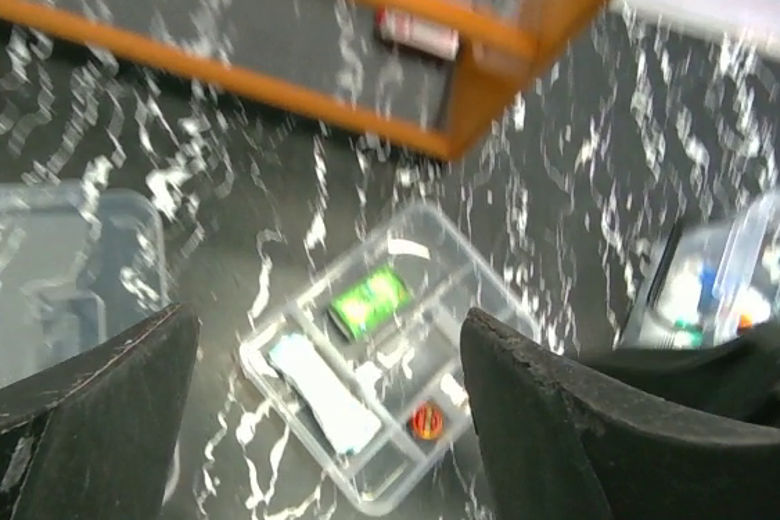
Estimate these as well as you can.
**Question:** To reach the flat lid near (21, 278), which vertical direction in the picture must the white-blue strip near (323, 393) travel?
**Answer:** up

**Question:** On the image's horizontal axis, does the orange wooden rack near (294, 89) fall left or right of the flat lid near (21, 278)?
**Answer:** right

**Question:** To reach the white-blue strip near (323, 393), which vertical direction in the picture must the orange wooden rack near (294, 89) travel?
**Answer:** down

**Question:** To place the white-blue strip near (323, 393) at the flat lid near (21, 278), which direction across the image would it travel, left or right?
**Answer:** left

